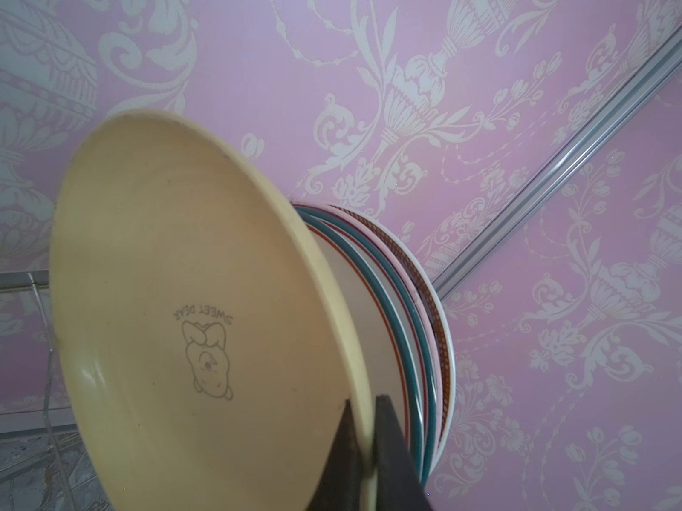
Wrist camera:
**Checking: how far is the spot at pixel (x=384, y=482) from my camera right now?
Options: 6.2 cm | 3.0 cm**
6.2 cm

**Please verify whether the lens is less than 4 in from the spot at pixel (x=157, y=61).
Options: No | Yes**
No

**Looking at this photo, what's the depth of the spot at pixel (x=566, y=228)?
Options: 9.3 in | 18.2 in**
18.2 in

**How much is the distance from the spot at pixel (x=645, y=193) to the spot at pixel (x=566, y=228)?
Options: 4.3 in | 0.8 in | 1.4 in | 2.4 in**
4.3 in

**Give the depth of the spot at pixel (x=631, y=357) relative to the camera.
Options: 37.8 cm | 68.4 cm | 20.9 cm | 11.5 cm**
37.8 cm

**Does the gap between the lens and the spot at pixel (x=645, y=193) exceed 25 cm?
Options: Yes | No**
Yes

